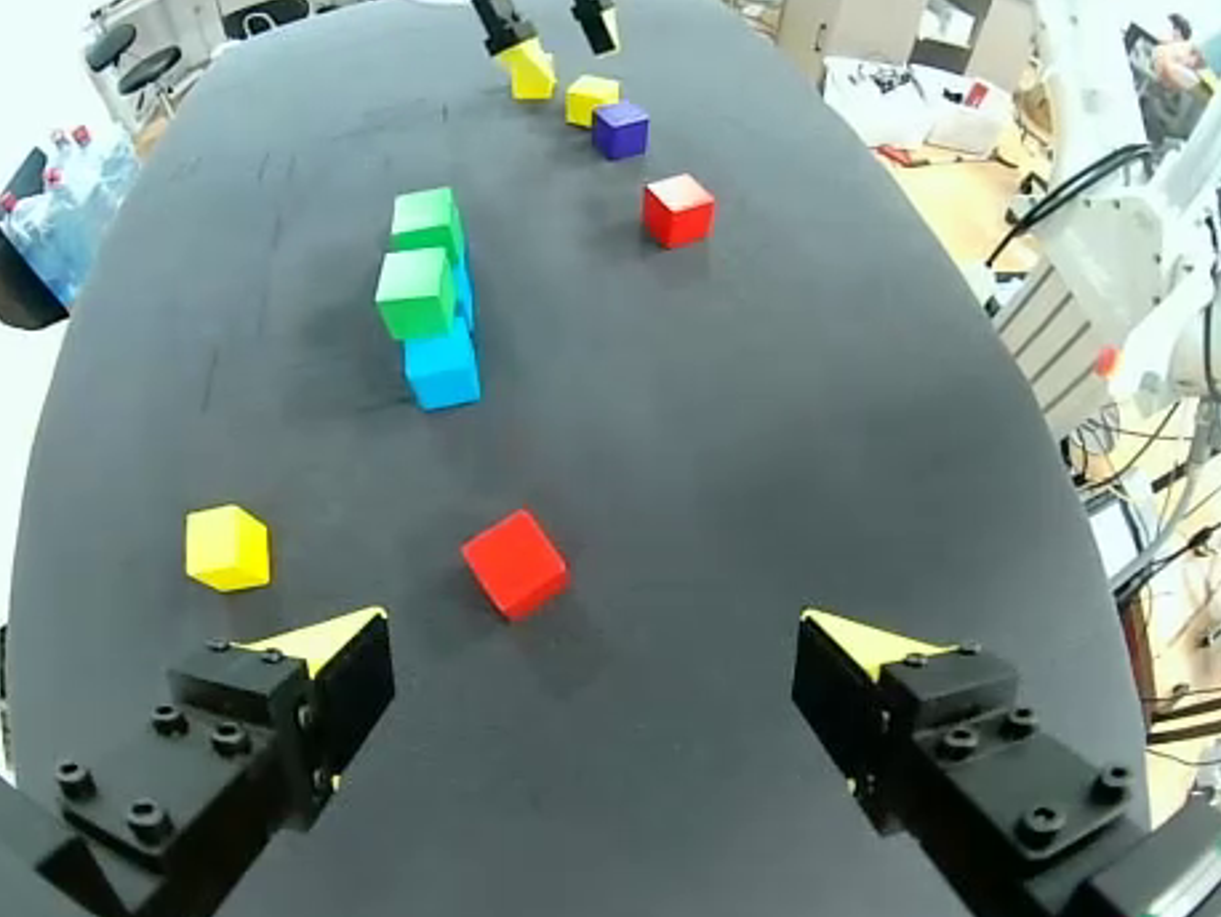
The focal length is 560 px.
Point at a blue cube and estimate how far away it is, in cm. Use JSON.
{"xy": [443, 377], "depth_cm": 25.0}
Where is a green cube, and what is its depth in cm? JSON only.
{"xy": [414, 294], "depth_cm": 23.0}
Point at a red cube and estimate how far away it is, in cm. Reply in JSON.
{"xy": [515, 561], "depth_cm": 20.5}
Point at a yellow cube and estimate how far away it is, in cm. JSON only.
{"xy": [225, 537], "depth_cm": 20.4}
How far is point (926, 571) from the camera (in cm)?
22.8
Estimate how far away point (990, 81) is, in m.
1.635
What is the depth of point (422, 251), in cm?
24.1
